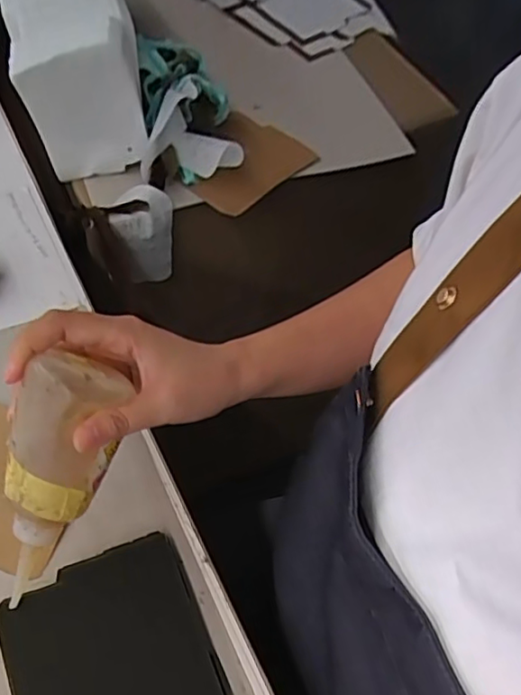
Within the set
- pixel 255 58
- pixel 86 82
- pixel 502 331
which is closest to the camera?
pixel 502 331

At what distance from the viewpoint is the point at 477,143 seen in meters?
0.335

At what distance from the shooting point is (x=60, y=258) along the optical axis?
1.877 ft

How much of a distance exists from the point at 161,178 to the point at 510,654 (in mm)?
583

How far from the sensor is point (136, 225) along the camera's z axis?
653mm

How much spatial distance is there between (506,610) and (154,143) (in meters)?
0.580

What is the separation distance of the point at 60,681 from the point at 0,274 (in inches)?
14.92

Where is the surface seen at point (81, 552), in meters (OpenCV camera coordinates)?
(-0.127, 0.144, 0.373)

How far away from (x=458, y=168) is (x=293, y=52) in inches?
23.77

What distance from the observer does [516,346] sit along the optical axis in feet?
0.854

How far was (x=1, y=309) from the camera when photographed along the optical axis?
52.6 cm

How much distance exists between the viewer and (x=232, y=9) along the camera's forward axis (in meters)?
0.954

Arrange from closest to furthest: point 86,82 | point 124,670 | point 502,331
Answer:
point 502,331 < point 124,670 < point 86,82

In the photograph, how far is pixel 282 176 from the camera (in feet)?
2.304

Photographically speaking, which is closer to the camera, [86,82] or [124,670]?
[124,670]

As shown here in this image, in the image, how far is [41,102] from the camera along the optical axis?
0.610m

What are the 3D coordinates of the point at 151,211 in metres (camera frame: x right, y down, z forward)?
(-0.120, -0.131, 0.653)

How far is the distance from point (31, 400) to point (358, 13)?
0.799 meters

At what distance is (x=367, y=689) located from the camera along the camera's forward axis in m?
0.281

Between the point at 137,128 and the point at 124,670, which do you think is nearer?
the point at 124,670

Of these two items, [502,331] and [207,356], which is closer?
[502,331]

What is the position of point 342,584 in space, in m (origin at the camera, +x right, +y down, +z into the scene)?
(0.045, 0.128, 0.299)

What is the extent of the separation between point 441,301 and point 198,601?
0.782 ft
